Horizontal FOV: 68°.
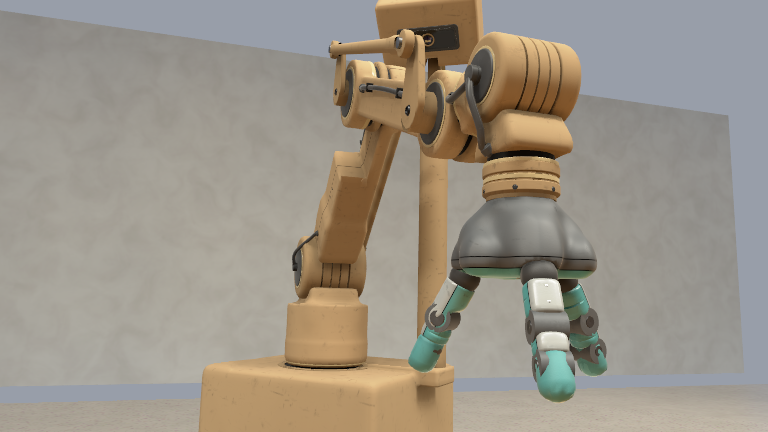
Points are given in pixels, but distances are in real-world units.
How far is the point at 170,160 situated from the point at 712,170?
8502mm

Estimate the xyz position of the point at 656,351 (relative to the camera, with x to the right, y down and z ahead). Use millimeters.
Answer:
(4183, 2080, 8795)

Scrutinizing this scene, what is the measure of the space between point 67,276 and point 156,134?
195.4cm

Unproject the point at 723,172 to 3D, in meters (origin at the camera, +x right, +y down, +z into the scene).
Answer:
(5.711, -0.732, 9.637)

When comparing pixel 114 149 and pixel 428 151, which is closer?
pixel 428 151

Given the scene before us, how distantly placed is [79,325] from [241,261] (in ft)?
6.347

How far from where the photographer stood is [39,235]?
655.8cm

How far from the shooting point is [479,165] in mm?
8315

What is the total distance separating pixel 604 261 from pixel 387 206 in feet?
11.580

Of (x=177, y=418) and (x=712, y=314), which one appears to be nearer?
(x=177, y=418)

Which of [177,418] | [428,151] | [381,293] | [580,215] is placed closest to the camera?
[428,151]

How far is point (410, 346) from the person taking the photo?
7669 millimetres

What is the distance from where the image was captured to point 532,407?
5.811 meters

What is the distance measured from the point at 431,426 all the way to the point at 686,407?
610.4 cm

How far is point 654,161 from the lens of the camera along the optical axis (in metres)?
9.246

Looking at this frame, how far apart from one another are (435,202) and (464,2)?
0.345m

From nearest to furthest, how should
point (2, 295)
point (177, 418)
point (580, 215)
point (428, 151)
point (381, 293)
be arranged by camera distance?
point (428, 151) < point (177, 418) < point (2, 295) < point (381, 293) < point (580, 215)

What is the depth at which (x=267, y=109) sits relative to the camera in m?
7.513

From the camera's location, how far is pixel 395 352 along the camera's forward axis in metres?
7.598

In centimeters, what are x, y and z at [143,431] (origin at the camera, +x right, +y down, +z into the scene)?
(-185.7, 166.4, 442.3)

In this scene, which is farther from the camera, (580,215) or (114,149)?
(580,215)

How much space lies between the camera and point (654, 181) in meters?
9.195

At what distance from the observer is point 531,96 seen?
0.432 meters
